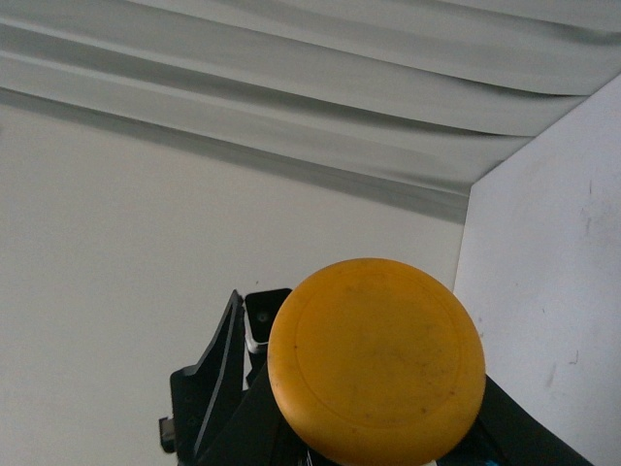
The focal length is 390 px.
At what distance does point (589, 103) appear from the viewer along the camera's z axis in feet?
1.631

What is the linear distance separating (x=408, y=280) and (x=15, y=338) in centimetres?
94.6

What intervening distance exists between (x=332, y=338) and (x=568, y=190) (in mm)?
560

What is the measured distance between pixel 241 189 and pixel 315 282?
30.23 inches

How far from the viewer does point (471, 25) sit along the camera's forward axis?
40.6 cm

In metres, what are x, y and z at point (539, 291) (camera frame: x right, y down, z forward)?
(0.310, 0.073, 0.520)

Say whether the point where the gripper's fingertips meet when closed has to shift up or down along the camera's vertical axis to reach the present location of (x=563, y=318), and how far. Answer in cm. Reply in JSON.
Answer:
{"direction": "down", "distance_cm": 7.6}

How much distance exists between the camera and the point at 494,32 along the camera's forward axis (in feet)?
1.345

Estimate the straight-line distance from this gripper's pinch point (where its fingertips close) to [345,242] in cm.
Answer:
71.4

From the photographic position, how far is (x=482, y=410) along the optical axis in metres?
0.065

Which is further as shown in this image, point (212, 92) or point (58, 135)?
point (58, 135)

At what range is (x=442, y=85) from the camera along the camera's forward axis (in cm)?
51.3

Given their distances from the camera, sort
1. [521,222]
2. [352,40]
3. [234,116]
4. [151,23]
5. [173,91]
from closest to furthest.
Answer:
1. [352,40]
2. [151,23]
3. [521,222]
4. [173,91]
5. [234,116]

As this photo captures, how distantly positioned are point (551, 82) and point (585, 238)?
198 millimetres

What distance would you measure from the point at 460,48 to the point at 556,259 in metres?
0.294

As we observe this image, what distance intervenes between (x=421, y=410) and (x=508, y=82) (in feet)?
1.751

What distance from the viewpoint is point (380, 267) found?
0.238 feet

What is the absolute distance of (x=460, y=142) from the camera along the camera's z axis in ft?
2.146

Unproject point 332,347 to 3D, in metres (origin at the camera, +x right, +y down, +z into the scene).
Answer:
(0.004, 0.019, 0.066)

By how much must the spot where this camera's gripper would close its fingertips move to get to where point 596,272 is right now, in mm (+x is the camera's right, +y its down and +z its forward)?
(311, 16, 328)

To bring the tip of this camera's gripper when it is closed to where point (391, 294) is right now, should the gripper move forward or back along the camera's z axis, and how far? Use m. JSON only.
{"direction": "back", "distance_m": 0.030}

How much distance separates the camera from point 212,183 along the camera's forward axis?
0.817 m

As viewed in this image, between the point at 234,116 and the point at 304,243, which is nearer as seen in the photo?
the point at 234,116

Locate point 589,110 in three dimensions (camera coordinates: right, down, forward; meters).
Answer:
(0.360, -0.165, 0.495)

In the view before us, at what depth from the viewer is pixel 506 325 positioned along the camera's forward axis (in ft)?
1.912

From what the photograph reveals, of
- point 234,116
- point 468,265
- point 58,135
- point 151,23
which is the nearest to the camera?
point 151,23

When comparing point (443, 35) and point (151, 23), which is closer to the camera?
point (443, 35)
